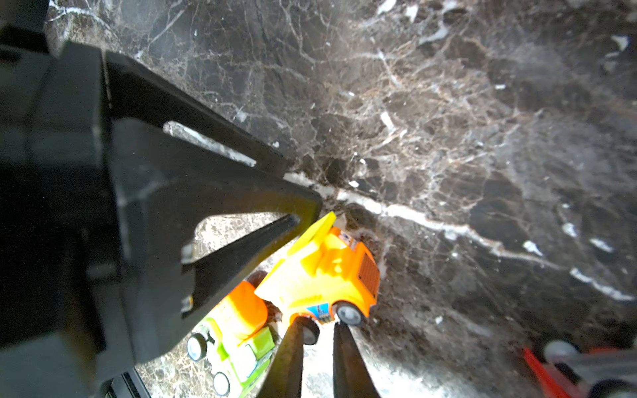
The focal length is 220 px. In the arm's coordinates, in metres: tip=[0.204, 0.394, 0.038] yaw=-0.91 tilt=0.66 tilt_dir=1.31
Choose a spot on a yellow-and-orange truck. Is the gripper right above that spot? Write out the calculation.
Yellow-and-orange truck: at (323, 272)
Going straight down, the gripper lands at: (316, 331)
Offset right in the picture ≈ 0.006 m
Offset up in the picture ≈ 0.026 m
Picture right, in the arm's axes = (cos(yaw), sin(yaw)) = (cos(-0.91), sin(-0.91)) = (0.614, -0.790)
Picture up, in the arm's axes = (-sin(yaw), cos(yaw)) = (0.790, 0.614)
Move = offset right × picture right + offset up × picture up = 0.006 × (0.614, -0.790) + 0.026 × (0.790, 0.614) = (0.024, 0.011) m
Target = tip + move = (0.204, 0.394) + (0.024, 0.011) = (0.228, 0.405) m
Distance to move = √(0.024² + 0.011²) = 0.026 m
Lined up (within 0.02 m)? 0.026 ≥ 0.02, so no
